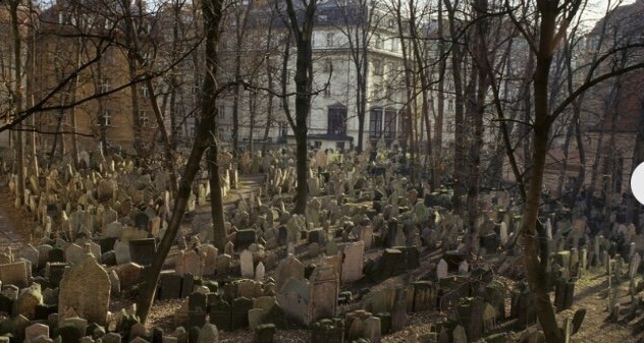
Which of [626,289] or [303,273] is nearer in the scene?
[303,273]

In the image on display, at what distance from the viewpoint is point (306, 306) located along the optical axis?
7.31m

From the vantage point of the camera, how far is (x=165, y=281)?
8.10m

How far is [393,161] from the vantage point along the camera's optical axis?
2955 centimetres

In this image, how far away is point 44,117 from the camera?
64.7 feet

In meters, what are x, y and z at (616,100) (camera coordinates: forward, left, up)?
(15.51, -6.50, 1.57)

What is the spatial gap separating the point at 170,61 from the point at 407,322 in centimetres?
374

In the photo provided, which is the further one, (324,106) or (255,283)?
(324,106)

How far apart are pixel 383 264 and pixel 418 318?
5.84ft

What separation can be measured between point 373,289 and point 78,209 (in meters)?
6.04

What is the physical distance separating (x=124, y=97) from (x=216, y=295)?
90.0 ft

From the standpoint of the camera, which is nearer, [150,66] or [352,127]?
[150,66]

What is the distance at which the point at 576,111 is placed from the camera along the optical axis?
14.6m

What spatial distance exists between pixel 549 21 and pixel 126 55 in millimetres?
5349

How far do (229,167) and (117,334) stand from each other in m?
13.6

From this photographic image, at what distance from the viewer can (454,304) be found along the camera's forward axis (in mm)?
7596

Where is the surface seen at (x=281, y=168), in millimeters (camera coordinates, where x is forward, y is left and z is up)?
(21811, 1263, 95)

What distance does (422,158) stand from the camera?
102 feet

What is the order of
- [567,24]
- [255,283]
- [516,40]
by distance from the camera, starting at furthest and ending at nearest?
[516,40] > [255,283] > [567,24]

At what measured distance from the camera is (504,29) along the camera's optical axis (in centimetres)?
1696

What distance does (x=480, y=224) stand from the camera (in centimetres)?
1265

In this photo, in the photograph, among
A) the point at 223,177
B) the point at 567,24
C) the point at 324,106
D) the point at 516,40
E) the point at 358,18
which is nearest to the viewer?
the point at 567,24

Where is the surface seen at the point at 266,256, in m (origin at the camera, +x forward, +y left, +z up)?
(9.56, 0.77, -1.18)
